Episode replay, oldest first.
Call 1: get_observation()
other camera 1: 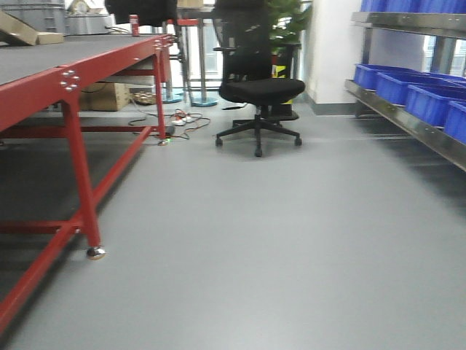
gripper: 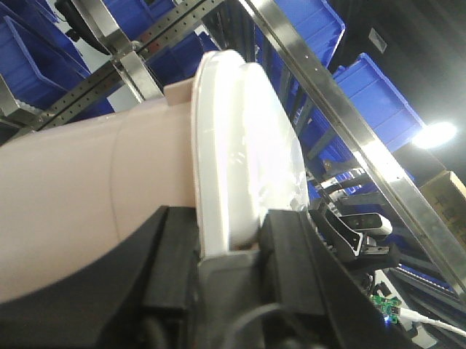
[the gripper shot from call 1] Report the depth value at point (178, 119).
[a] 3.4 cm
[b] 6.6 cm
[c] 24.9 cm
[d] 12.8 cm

[d] 12.8 cm

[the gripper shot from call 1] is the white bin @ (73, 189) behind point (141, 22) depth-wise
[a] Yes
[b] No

[b] No

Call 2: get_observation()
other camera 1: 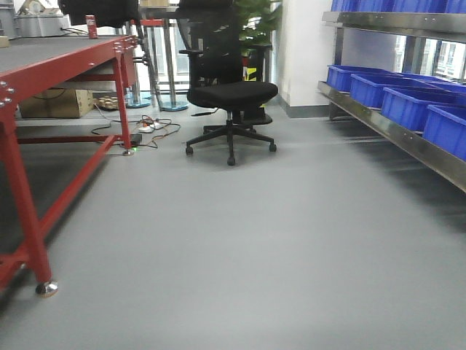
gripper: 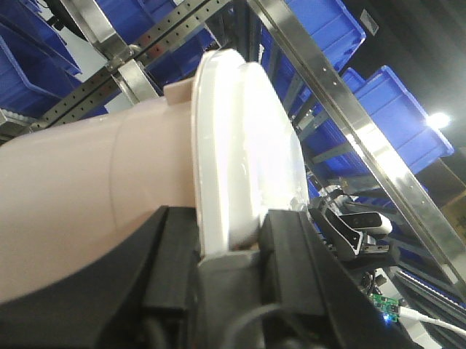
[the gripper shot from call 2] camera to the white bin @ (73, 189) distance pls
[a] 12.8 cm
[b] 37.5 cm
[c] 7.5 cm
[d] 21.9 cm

[a] 12.8 cm

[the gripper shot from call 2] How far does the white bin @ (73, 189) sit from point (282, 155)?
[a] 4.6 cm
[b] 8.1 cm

[b] 8.1 cm

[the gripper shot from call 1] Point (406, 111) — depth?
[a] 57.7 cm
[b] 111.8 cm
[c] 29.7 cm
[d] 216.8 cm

[b] 111.8 cm

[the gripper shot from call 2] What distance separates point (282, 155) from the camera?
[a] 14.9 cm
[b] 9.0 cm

[a] 14.9 cm

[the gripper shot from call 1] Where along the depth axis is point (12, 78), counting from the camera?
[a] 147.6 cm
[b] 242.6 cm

[a] 147.6 cm

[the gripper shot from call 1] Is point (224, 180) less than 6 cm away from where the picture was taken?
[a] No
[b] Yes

[a] No

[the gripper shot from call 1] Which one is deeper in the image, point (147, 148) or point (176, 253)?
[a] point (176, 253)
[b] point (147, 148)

[b] point (147, 148)

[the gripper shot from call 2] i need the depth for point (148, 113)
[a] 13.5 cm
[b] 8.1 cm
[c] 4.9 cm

[a] 13.5 cm

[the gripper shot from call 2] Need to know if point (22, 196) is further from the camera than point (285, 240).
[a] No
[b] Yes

[b] Yes

